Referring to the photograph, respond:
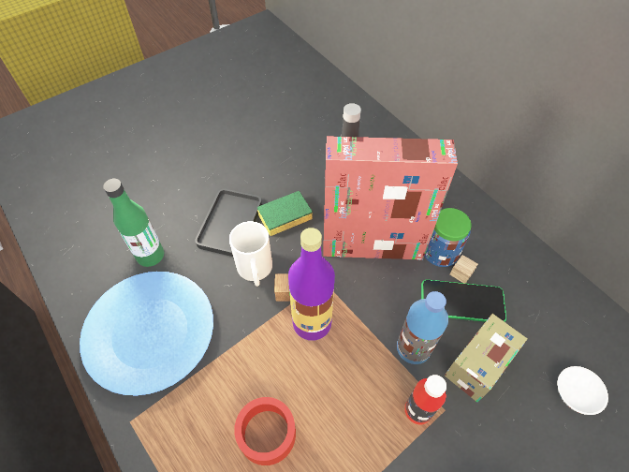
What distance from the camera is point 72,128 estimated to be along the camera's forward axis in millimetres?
1237

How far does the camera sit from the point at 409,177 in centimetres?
80.2

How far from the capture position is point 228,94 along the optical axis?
130.9cm

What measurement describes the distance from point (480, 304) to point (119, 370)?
0.70 metres

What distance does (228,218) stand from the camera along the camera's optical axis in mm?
1075

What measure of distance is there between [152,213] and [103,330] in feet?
0.95

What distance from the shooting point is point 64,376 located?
1713 mm

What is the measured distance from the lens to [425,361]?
894mm

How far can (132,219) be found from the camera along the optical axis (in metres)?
0.89

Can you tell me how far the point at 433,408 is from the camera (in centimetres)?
74.8

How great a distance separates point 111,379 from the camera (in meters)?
0.86

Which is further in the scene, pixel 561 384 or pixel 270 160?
pixel 270 160

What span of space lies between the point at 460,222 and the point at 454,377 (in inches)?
11.40

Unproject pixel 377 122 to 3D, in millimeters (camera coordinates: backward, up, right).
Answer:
(-1247, 294, 163)

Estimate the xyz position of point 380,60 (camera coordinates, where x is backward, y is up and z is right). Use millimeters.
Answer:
(-1192, 433, 163)

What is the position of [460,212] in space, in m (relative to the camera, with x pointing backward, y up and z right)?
(-0.948, 0.047, 0.285)

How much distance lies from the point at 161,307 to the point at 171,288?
0.137ft

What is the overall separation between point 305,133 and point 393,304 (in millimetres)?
510

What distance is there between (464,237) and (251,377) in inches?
18.88
